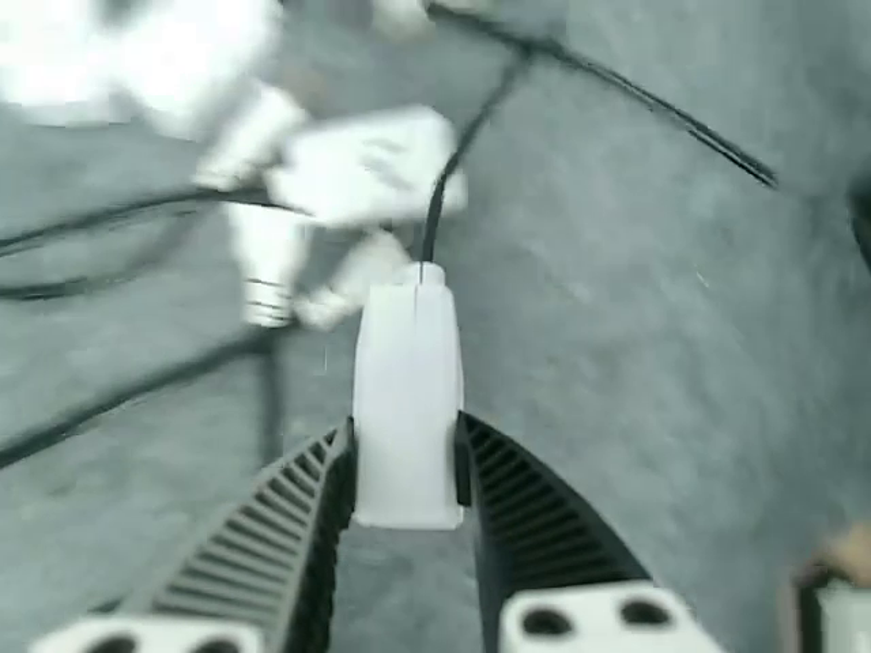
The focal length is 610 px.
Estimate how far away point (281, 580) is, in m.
0.082
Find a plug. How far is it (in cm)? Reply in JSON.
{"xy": [270, 237], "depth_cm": 20.2}
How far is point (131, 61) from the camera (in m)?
0.209
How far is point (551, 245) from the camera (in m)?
0.219
